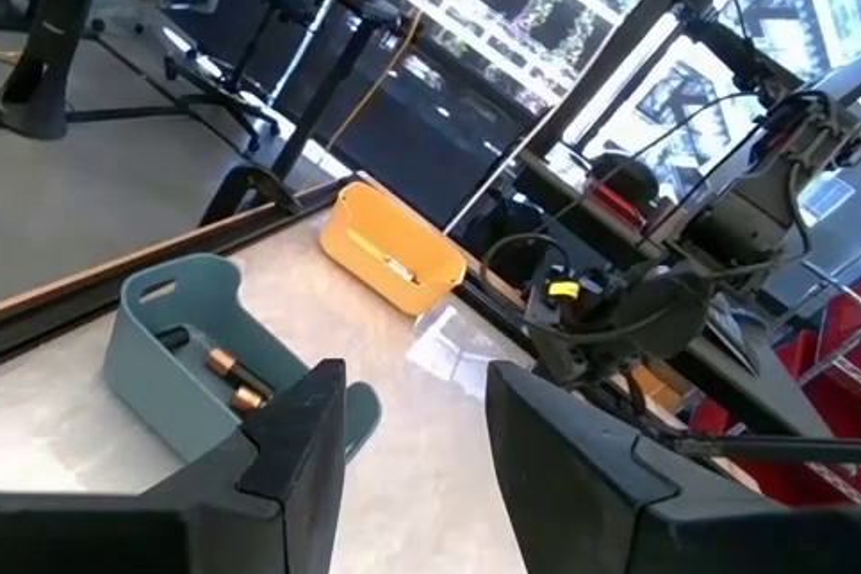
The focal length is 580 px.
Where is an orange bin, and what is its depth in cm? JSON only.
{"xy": [378, 230], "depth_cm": 65.4}
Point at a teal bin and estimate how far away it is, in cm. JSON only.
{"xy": [180, 293], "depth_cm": 36.5}
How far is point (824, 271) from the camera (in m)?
2.30
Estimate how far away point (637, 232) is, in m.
0.94
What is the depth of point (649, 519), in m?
0.06
